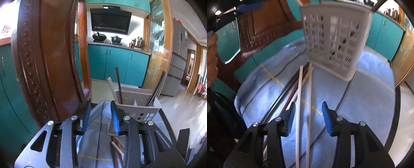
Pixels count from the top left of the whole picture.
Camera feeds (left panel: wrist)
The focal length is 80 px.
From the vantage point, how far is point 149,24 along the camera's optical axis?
125.1 cm

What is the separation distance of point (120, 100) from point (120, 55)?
1.397m

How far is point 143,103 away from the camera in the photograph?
0.785 feet

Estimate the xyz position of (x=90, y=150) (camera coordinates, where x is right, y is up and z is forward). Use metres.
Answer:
(-0.029, -0.196, 0.171)

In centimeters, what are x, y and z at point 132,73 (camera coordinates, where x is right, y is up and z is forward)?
(68.0, 21.4, 155.5)

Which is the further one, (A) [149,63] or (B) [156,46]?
(A) [149,63]

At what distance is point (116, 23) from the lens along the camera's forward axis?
1437mm

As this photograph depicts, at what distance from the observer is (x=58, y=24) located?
0.111 metres

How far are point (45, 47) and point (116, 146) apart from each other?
30.5cm

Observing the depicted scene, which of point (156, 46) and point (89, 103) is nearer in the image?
point (89, 103)

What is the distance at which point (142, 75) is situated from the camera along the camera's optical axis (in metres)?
1.539

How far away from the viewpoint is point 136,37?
1675 millimetres

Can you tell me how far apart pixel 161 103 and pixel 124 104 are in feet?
4.918

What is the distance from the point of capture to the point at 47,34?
8.9 cm

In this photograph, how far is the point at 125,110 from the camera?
0.558 ft

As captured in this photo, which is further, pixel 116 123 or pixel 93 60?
pixel 93 60

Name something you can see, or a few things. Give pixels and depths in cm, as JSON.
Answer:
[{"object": "teal cabinets", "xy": [116, 62], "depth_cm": 151.0}, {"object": "range hood", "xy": [110, 21], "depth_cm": 143.3}]

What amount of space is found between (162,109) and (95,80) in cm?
150.2
